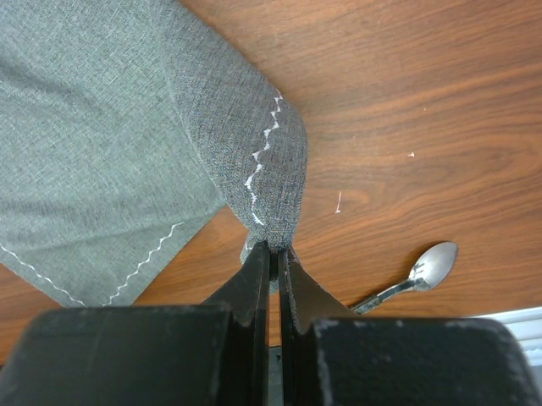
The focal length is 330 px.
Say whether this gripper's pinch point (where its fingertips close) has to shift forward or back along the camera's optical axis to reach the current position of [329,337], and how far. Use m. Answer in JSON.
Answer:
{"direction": "back", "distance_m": 0.117}

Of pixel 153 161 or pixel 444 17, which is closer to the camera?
pixel 444 17

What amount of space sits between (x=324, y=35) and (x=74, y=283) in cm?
38.2

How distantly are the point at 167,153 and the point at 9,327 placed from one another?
0.329 metres

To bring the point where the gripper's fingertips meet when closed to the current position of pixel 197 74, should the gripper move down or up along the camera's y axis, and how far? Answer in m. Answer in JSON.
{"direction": "up", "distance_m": 0.112}

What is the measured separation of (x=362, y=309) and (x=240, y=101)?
0.271 metres

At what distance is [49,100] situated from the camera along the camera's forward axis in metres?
0.306

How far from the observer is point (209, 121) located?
0.669 ft

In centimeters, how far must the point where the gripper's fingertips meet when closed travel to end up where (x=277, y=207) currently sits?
2.0

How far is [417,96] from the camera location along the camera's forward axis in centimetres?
29.4

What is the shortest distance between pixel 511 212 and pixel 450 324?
37.3 cm

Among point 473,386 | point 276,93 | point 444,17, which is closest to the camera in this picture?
point 473,386

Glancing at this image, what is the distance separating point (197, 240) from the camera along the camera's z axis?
1.183 ft

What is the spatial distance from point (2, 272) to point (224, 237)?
0.274 metres

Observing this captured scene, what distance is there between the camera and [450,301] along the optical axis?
380 millimetres

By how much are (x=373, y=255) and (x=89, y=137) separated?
0.313 m

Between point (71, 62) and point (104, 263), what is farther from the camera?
point (104, 263)

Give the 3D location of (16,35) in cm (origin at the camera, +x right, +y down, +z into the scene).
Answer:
(-22.6, -14.9, 28.6)

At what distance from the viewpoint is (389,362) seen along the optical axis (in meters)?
0.031

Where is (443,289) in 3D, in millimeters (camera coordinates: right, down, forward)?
(187, 92, 374)

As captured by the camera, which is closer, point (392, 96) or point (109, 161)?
point (392, 96)

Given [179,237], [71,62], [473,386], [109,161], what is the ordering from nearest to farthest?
[473,386] → [71,62] → [109,161] → [179,237]

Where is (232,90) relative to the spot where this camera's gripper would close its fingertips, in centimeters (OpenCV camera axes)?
(-2.9, -9.7, 7.4)

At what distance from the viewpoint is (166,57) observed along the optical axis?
0.851 feet

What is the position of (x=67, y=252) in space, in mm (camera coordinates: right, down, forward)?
(-238, 50, 372)

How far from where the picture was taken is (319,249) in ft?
1.178

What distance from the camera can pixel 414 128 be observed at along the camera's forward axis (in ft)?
1.001
